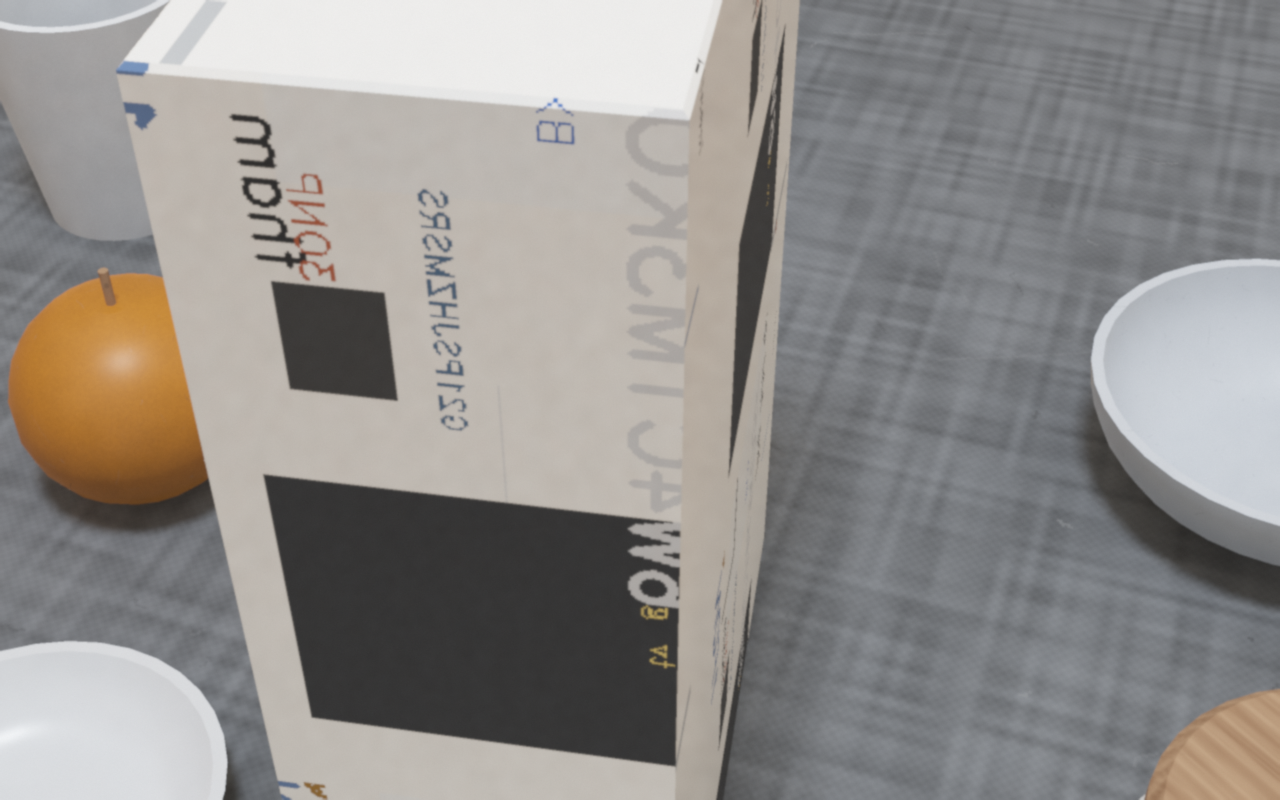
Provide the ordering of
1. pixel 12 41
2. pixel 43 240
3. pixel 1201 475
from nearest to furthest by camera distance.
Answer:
pixel 1201 475, pixel 12 41, pixel 43 240

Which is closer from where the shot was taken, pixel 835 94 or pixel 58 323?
pixel 58 323

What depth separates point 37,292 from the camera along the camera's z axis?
1.728 feet

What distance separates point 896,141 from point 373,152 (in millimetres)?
431

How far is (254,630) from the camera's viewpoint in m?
0.239

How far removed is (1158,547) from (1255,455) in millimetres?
45

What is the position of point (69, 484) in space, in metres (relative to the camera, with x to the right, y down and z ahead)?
(-0.145, 0.021, 0.434)

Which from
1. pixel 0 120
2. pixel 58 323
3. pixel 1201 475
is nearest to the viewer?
pixel 58 323

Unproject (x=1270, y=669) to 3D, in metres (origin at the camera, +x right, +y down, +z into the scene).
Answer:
(0.152, 0.065, 0.412)

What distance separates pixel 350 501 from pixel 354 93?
0.200ft

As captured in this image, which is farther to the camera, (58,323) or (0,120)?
(0,120)

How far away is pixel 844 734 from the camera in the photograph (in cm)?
39.8

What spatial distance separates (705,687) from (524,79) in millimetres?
138

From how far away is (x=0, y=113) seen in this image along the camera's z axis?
0.606m

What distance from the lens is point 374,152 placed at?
182mm

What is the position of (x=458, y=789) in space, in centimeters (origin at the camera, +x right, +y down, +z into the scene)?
(-2.7, 5.8, 25.5)

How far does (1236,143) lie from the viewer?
1.938 feet

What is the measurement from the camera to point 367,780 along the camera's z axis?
258 mm

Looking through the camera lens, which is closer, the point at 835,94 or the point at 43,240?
the point at 43,240

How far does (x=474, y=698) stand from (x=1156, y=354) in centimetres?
29.6

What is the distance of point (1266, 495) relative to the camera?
452mm

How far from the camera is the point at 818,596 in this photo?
1.412ft
